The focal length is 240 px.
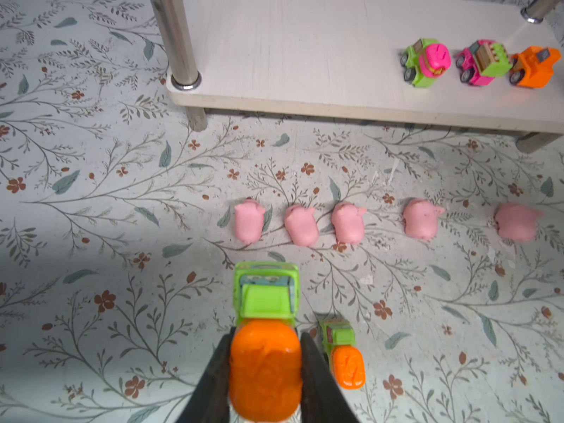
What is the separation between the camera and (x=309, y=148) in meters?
0.312

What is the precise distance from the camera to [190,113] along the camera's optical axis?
0.268 meters

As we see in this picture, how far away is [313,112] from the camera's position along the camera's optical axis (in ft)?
0.864

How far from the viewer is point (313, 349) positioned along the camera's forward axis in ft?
0.274

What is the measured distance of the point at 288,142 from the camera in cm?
31.1

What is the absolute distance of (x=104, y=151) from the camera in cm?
26.9

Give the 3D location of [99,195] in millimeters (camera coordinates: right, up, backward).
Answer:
(-204, 17, -250)

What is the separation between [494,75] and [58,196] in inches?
19.28

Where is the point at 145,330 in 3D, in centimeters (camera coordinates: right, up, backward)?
(-13.0, -10.5, -21.5)

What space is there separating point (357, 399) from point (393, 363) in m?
0.048

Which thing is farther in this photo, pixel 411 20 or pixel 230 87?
pixel 411 20

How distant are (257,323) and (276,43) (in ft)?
0.955

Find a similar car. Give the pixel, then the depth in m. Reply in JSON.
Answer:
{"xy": [342, 351], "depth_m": 0.206}

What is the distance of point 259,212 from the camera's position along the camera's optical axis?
0.245 meters

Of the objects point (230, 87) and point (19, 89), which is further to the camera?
point (19, 89)

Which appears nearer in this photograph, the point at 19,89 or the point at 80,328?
the point at 80,328

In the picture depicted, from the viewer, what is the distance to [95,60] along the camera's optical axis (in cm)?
31.1

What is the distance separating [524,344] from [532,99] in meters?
0.259
